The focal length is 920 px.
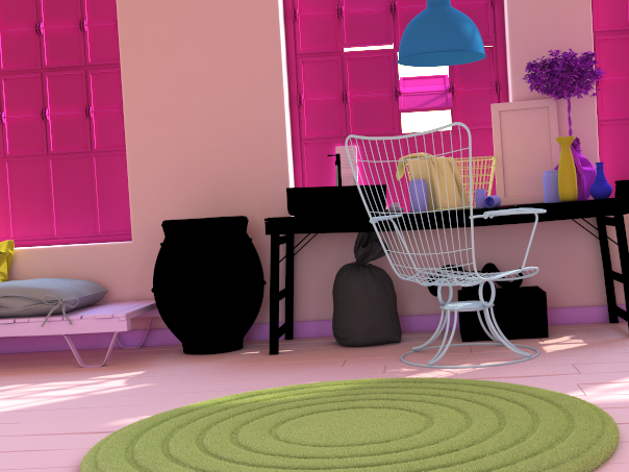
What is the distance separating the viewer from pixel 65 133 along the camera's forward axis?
659 centimetres

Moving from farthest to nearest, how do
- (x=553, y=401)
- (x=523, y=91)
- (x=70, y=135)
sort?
(x=70, y=135), (x=523, y=91), (x=553, y=401)

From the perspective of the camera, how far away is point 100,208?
6.59 metres

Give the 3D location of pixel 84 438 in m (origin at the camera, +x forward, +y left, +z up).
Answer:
(3.75, 0.91, -0.80)

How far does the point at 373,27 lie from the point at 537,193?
1588mm

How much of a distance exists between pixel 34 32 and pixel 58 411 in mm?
3264

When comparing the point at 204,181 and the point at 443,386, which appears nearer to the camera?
the point at 443,386

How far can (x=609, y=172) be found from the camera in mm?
6140

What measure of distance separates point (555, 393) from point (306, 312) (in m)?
2.75

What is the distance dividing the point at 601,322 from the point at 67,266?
3597mm

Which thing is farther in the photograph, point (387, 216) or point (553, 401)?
point (387, 216)

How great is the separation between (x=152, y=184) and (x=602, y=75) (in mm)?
3026

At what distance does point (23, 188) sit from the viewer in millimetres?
6650

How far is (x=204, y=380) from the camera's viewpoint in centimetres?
485

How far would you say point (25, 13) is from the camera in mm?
6601

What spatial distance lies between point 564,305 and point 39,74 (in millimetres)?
3942

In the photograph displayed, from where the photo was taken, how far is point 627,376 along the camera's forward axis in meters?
4.16

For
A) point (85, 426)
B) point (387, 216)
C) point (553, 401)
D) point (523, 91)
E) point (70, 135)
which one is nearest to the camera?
point (553, 401)

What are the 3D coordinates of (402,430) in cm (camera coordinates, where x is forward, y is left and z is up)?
(326, -31, -69)

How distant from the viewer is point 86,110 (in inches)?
258

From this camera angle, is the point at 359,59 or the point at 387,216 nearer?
the point at 387,216

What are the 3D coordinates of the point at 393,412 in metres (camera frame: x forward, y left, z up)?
(3.56, -0.30, -0.68)

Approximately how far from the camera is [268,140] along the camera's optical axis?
620cm
